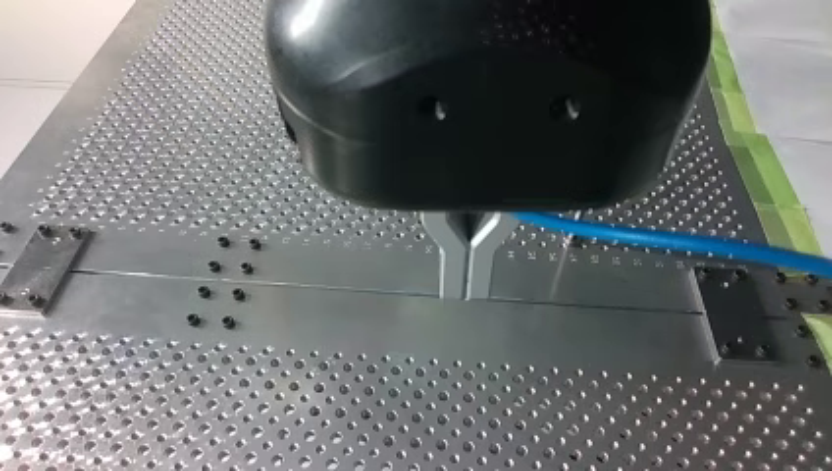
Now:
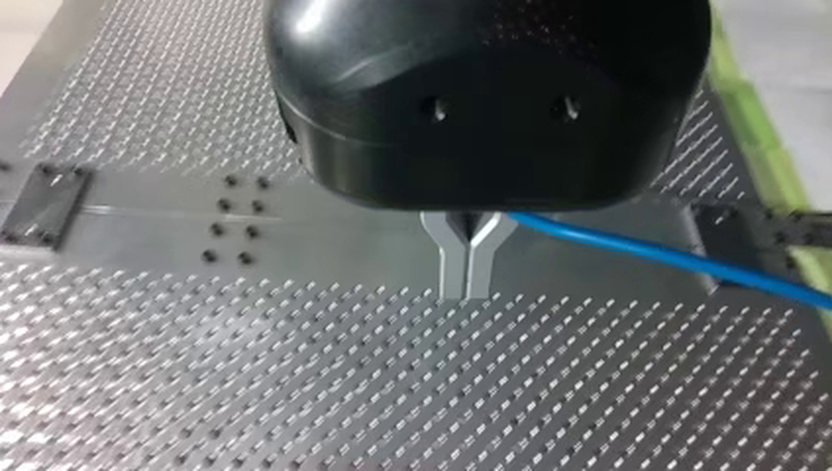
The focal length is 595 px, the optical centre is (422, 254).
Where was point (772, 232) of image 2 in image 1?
[783, 298]
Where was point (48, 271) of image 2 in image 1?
[36, 334]
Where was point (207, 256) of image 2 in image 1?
[193, 319]
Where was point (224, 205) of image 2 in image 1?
[216, 266]
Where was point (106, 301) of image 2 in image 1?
[90, 365]
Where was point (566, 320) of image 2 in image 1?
[557, 394]
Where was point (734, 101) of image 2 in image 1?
[747, 156]
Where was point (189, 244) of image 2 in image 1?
[177, 307]
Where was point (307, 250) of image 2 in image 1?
[293, 313]
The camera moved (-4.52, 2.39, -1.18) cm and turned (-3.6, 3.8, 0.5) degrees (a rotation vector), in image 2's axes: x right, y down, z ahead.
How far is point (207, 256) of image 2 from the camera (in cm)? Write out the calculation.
In image 1: (193, 319)
Lens distortion: small
Corrected for the turn = (193, 319) rotated by (3.6, -3.8, -0.5) degrees = (148, 285)
Shift in x = 148 − 207 = -59 px
Pixels from centre = 148 − 422 = -274 px
Depth = (focal length × move right − pixels from centre × move ahead) / shift = (595 × (-4.52) − (-274) × (-1.18)) / (-59) = (-2689.4 − 323.32) / (-59) = -3012.72 / (-59) = 51.1 cm
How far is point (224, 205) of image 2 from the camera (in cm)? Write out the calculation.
In image 1: (216, 266)
Lens distortion: small
Corrected for the turn = (216, 266) rotated by (3.6, -3.8, -0.5) degrees = (170, 230)
Shift in x = 170 − 224 = -54 px
Pixels from centre = 170 − 422 = -252 px
Depth = (focal length × move right − pixels from centre × move ahead) / shift = (595 × (-4.52) − (-252) × (-1.18)) / (-54) = (-2689.4 − 297.36) / (-54) = -2986.76 / (-54) = 55.3 cm
